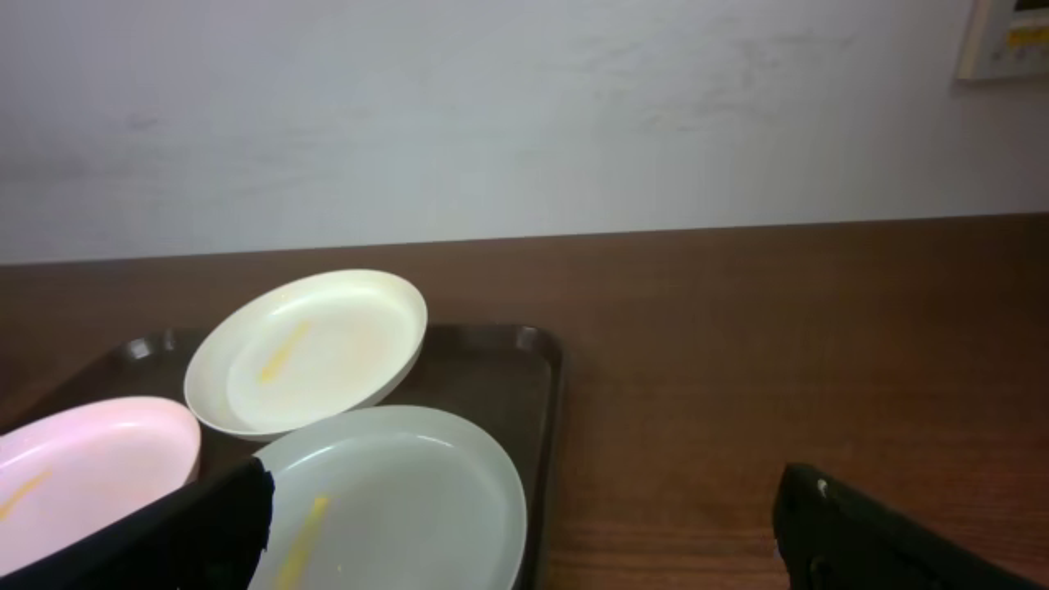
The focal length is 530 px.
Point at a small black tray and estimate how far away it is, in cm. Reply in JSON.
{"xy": [485, 376], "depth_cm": 40.4}
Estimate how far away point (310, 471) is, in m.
0.324
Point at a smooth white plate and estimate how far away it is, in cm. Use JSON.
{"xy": [312, 353], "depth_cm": 43.8}
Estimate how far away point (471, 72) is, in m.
0.550
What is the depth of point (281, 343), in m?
0.446
